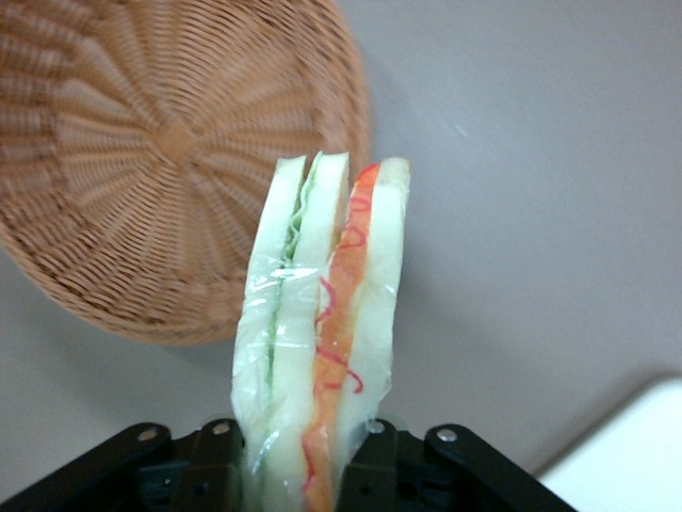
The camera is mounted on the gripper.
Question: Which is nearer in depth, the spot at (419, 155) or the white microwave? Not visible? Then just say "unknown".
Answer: unknown

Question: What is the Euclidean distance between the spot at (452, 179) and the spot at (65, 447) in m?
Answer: It's about 0.440 m.

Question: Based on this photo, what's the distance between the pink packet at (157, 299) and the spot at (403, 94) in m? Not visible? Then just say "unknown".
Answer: unknown

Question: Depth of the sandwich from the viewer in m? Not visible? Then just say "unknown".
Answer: 0.120 m, roughly.

